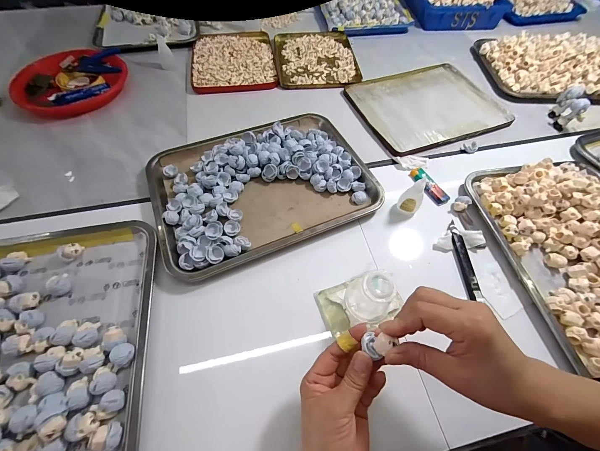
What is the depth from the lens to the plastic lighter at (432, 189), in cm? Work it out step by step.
Edges: (413, 169), (445, 203)
Actual size parallel to the image plane ≈ 8.4 cm
Apparent size = √((445 - 413)² + (203 - 169)²) = 47 px
Focal length ≈ 260 px
Distance = focal length × actual size / apparent size = 260 × 8.4 / 47 = 46.5 cm
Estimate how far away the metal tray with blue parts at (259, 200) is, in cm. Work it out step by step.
Edges: (160, 253), (370, 170)
Actual size parallel to the image plane ≈ 38.4 cm
Apparent size = √((370 - 160)² + (253 - 170)²) = 226 px
Distance = focal length × actual size / apparent size = 260 × 38.4 / 226 = 44.2 cm
